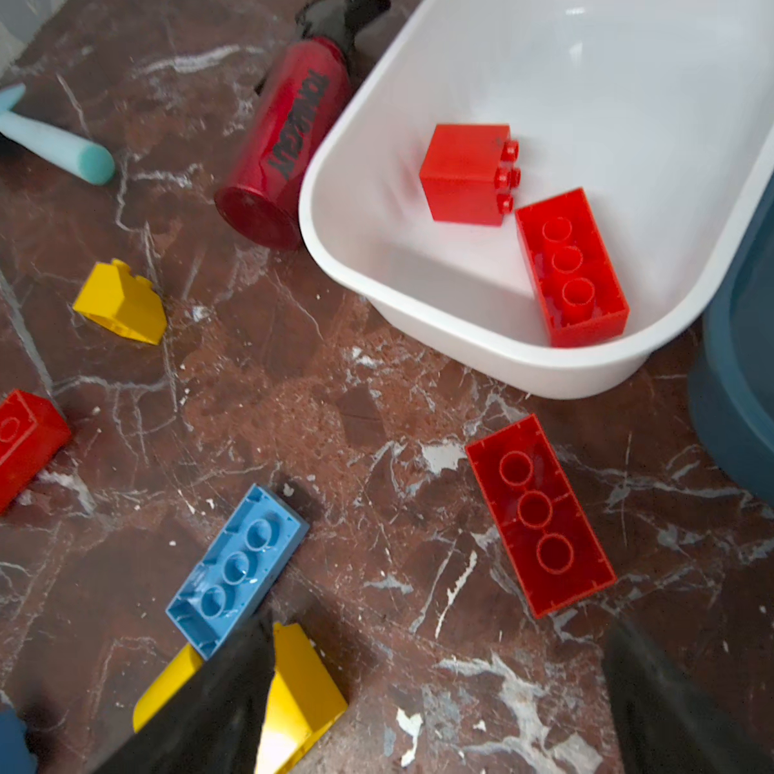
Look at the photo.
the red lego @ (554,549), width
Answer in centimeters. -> 3.2 cm
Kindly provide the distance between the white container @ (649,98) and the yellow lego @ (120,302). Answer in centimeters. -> 30.4 cm
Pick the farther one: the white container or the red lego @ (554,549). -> the white container
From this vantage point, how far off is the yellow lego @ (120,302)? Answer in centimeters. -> 23.6 cm
